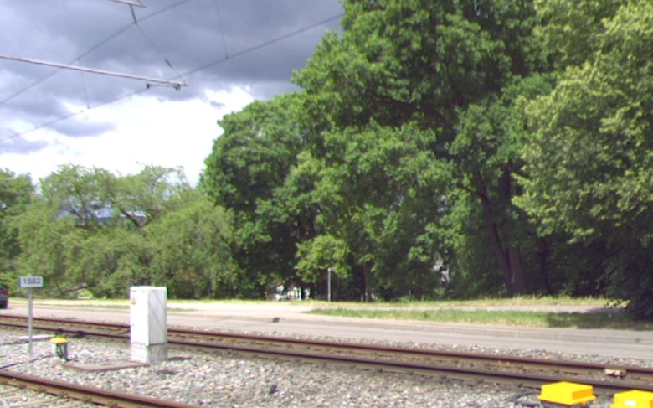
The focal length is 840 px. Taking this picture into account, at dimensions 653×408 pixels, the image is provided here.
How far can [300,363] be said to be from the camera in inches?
521

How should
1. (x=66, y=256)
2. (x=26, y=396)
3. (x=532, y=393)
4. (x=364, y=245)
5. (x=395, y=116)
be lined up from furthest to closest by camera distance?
(x=364, y=245), (x=66, y=256), (x=395, y=116), (x=26, y=396), (x=532, y=393)

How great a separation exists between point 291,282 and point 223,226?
14.6m

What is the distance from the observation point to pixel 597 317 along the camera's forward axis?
20.5 m

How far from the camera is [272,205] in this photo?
67310 millimetres

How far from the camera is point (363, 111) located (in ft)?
103

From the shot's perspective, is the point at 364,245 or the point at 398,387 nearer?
the point at 398,387

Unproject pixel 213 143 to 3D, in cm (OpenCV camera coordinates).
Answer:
(-844, -444, 6752)

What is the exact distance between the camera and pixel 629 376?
9969mm

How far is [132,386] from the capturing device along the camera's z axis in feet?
37.3

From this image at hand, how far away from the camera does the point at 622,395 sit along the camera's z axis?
8428 millimetres

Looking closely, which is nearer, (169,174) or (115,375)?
(115,375)

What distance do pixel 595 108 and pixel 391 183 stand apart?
54.6 feet

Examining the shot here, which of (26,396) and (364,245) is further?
(364,245)

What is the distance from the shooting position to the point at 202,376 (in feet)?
39.1

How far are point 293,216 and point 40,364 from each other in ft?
165

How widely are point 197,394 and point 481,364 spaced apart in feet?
13.7

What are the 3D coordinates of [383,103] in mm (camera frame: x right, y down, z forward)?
(2371, -3966, 34535)

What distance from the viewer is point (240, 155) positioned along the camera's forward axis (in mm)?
65459

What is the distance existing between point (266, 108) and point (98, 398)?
60.0m

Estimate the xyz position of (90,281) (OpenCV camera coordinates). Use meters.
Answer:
(-15.01, 5.04, 57.43)

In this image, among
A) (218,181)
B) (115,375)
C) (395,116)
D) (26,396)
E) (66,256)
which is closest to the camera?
(26,396)

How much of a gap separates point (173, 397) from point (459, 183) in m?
22.0
